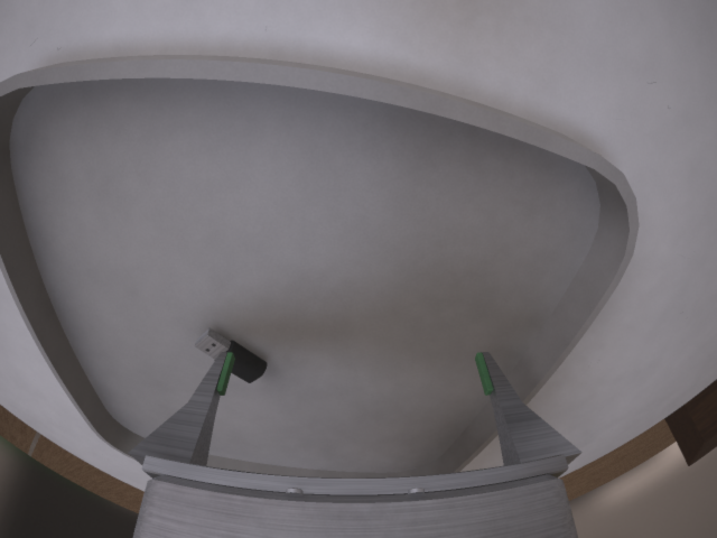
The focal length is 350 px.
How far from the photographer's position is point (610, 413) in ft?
0.752

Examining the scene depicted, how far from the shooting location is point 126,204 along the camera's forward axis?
10.7 cm

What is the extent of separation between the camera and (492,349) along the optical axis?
0.158 metres

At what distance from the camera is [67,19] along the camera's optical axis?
0.220 ft

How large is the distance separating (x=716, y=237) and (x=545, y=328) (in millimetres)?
130

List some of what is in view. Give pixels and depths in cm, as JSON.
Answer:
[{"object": "tray", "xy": [298, 253], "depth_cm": 12.3}, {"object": "plug", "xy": [243, 356], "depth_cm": 14.5}]

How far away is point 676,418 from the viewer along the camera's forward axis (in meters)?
0.728

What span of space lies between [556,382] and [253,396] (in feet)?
0.594

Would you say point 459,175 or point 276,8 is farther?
point 459,175

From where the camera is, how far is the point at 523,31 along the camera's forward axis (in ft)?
0.268

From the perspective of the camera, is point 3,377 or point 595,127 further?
point 3,377

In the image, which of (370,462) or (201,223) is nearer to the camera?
(201,223)

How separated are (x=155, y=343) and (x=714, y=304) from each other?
1.185 ft

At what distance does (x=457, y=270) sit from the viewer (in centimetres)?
13.0

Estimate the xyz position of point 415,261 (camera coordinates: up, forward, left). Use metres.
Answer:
(0.003, 0.127, -0.021)

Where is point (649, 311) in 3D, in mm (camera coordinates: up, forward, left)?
(-25, 156, -172)

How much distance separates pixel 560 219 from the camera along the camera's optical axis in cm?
11.7

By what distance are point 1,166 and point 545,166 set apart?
21.1 centimetres
